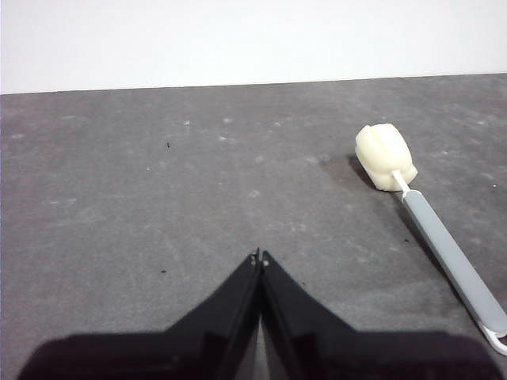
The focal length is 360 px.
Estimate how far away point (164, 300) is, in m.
0.268
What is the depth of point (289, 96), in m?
0.690
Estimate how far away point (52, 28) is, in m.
0.634
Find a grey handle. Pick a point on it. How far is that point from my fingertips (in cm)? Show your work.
Where the fingertips would meet: pixel (259, 263), depth ≈ 13.3 cm
Grey handle: pixel (479, 301), depth ≈ 25.7 cm
Ahead = object depth − fingertip depth = 25.7 − 13.3 = 12.4 cm
Right of the fingertips ≈ 15.7 cm
Down from the fingertips ≈ 5.2 cm
Distance = √(ahead² + right² + down²) = √(12.4² + 15.7² + 5.2²) = 20.7 cm
